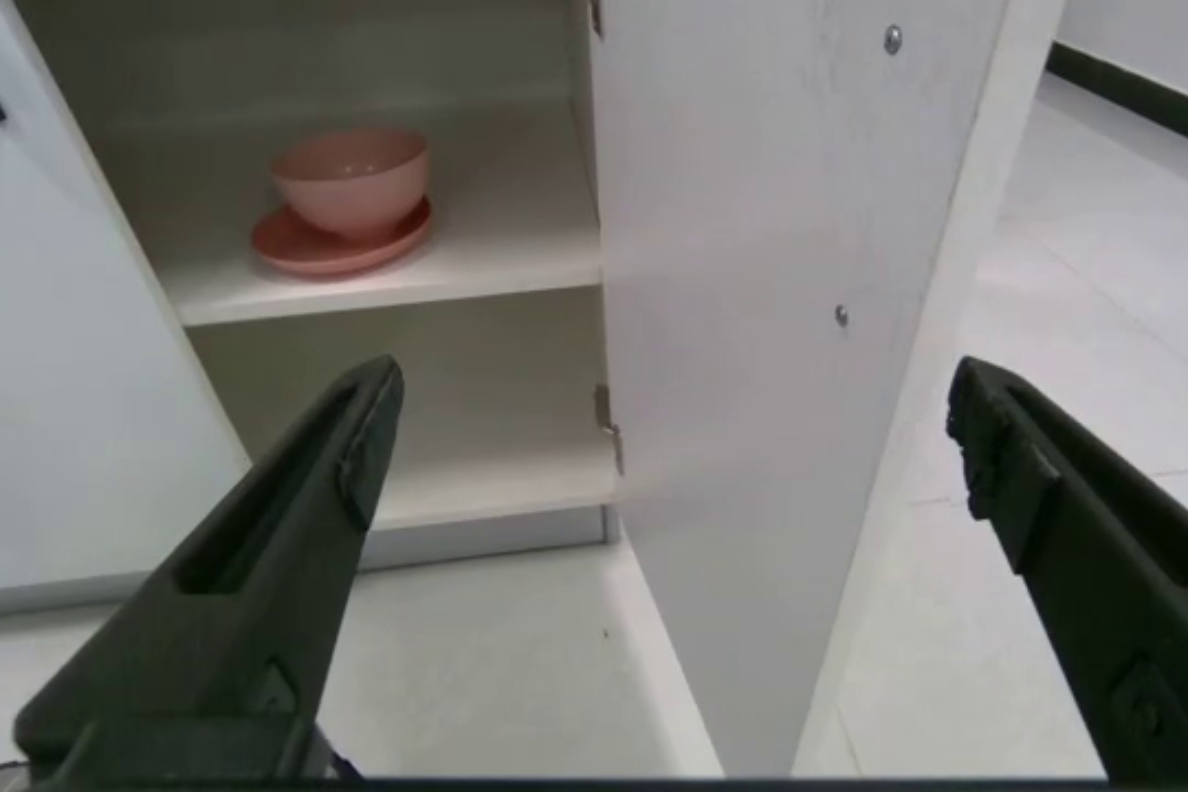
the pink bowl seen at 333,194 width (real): 5 inches.
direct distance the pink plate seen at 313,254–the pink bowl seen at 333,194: 2 inches.
